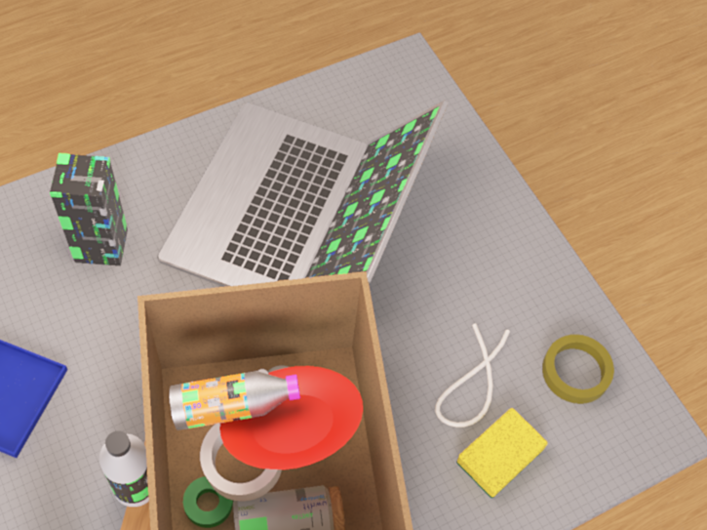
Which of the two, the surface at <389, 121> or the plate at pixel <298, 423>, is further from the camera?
the surface at <389, 121>
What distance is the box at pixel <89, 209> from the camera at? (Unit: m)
approximately 1.46m
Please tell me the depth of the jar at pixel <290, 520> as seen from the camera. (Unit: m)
approximately 1.34m
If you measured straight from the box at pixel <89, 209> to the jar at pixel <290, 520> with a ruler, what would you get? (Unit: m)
approximately 0.52m
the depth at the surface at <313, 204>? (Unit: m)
approximately 1.66m
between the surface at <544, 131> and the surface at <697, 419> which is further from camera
the surface at <544, 131>
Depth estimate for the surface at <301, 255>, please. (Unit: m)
approximately 1.61m
